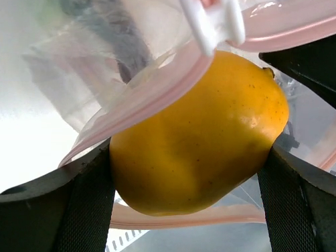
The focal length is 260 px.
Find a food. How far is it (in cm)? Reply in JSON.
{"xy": [196, 134], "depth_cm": 10.0}
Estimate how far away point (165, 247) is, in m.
0.472
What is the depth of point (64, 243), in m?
0.077
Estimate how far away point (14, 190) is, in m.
0.075
